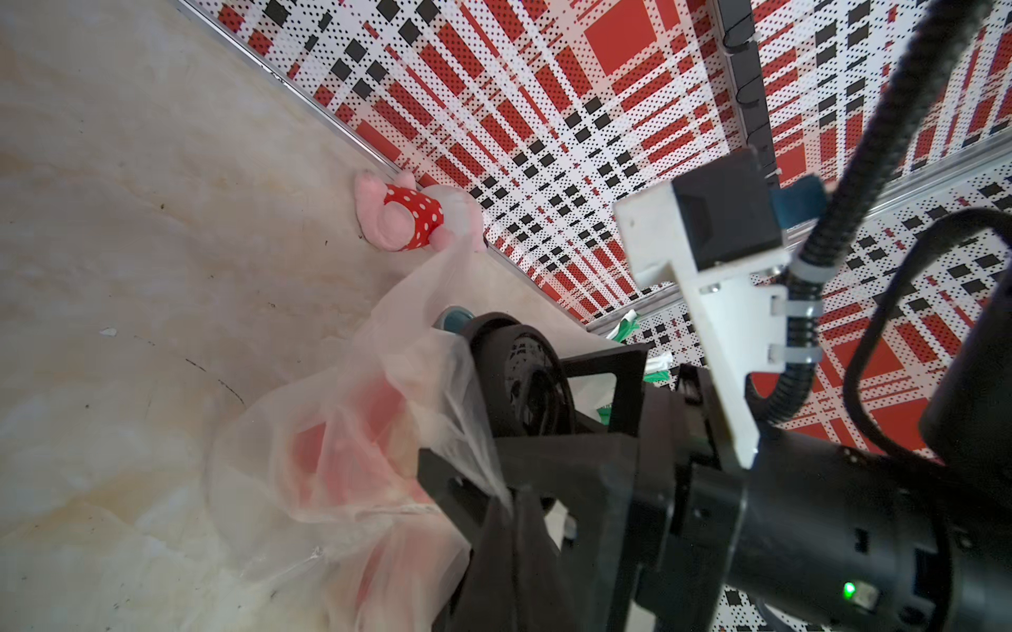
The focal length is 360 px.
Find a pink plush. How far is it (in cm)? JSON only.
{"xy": [406, 220], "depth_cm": 38.4}
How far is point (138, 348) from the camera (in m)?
0.230
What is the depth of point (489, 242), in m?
0.715
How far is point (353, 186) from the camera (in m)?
0.442
